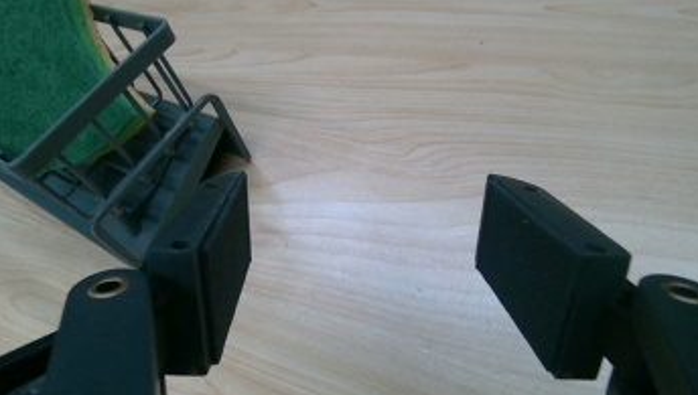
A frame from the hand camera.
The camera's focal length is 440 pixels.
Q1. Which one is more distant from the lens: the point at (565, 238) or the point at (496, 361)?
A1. point at (496, 361)

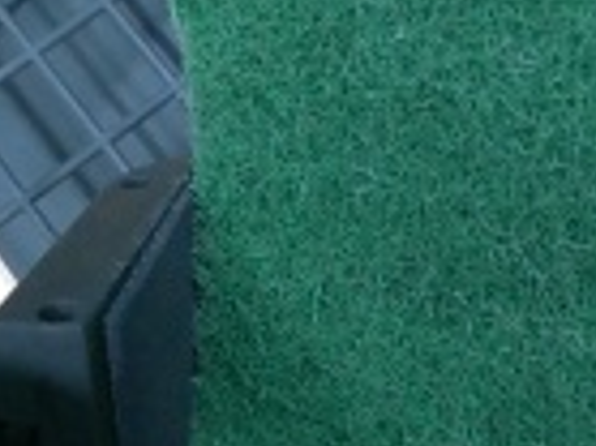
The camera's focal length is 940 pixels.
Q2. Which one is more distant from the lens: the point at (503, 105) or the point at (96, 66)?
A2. point at (96, 66)

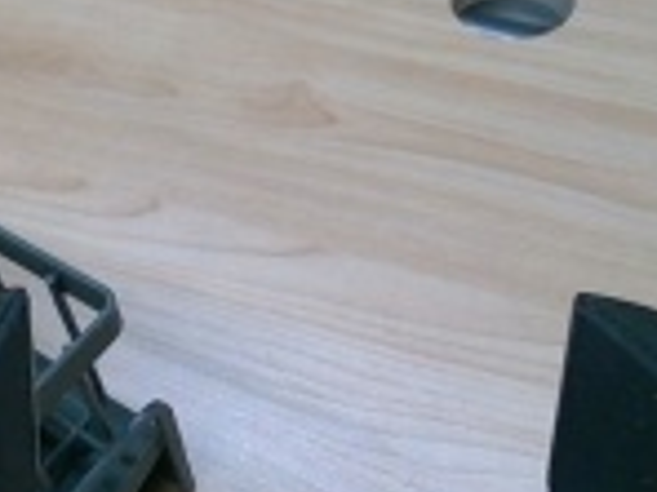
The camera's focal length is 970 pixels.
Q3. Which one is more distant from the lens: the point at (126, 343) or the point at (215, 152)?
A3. point at (215, 152)

